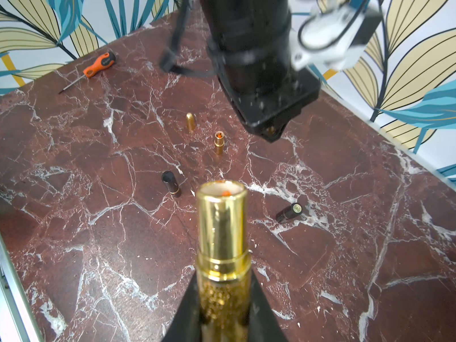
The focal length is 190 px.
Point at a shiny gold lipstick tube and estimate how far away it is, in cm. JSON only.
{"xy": [224, 261], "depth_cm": 6.1}
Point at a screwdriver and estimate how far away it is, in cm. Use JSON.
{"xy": [104, 62], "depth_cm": 47.9}
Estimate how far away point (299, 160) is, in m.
0.412
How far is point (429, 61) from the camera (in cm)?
34.9
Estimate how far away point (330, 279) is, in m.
0.328
